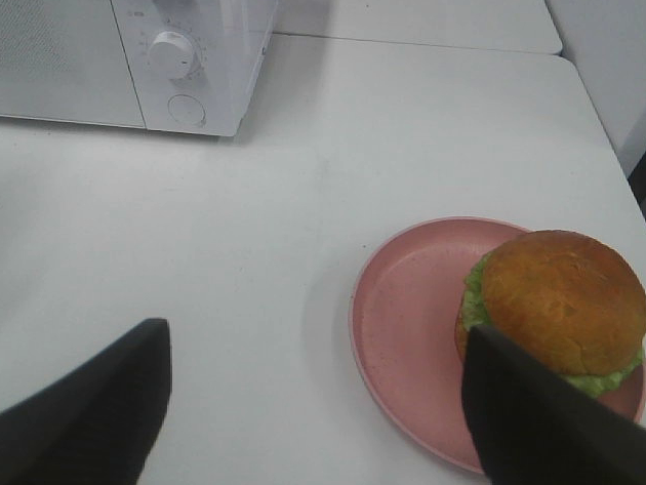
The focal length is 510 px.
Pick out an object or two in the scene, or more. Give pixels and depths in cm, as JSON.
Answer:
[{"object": "burger", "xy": [565, 299], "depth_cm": 30.0}, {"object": "pink plate", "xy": [404, 314], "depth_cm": 39.2}]

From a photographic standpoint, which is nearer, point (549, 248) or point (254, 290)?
point (549, 248)

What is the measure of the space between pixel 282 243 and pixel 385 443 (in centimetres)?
18.1

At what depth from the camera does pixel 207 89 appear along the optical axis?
0.46m

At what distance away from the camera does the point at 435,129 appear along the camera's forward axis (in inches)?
21.37

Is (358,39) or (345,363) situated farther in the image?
(358,39)

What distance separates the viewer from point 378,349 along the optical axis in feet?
1.22

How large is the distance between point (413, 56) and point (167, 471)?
52.1 centimetres

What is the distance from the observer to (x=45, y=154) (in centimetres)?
50.0

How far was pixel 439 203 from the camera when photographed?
47.4 cm

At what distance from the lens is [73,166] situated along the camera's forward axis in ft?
1.61

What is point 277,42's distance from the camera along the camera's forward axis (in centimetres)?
63.9

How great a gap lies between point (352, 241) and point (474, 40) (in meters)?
0.38

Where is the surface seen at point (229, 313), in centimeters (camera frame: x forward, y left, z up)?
(39.5, 7.2, -5.4)

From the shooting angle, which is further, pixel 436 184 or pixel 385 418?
pixel 436 184

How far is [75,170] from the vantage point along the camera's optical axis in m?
0.49

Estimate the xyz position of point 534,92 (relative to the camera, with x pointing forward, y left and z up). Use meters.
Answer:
(0.591, -0.245, 0.173)

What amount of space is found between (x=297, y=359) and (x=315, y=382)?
22 mm
